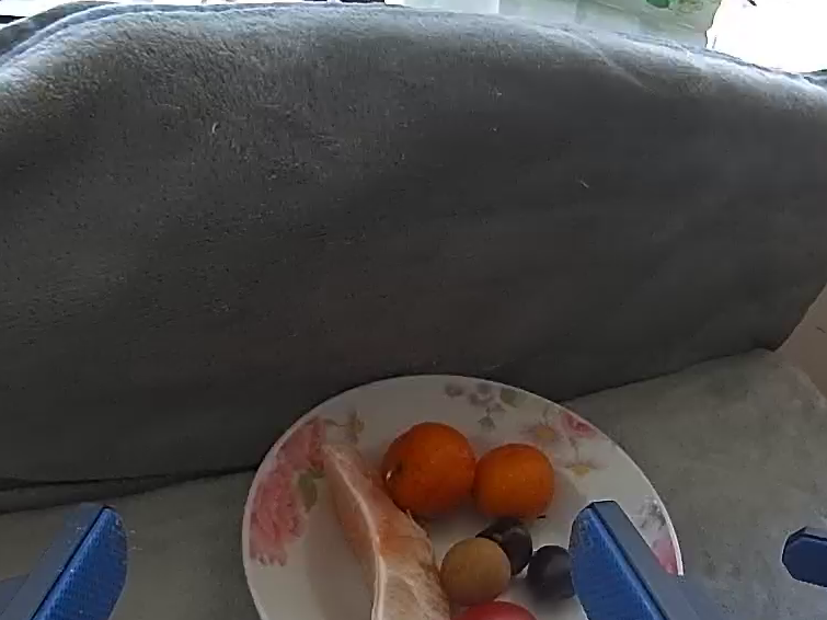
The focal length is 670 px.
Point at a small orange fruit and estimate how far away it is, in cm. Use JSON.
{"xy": [431, 463], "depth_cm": 26.6}
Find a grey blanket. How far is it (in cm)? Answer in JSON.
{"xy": [170, 227], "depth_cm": 19.7}
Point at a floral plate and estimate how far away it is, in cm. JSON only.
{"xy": [309, 587], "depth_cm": 23.7}
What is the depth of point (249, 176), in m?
0.199
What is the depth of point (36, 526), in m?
0.258
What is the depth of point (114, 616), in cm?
23.2
